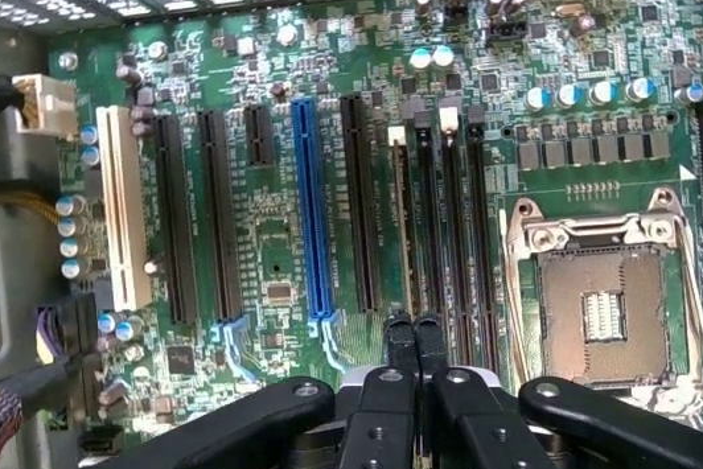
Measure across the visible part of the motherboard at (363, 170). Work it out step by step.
True size ≈ 27.6 cm
Opposite edges: (61, 173), (700, 167)
Size in pixels = √((700 - 61)² + (173 - 167)²) = 639 px
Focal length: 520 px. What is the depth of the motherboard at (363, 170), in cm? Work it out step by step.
Distance from the camera = focal length · true size / size in pixels = 520 · 27.6 / 639 = 22.5 cm
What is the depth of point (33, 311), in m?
0.219
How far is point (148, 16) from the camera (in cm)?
22.4
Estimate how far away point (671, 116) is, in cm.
21.1
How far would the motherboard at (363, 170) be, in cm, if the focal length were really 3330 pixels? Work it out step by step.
Distance from the camera = focal length · true size / size in pixels = 3330 · 27.6 / 639 = 143.8 cm
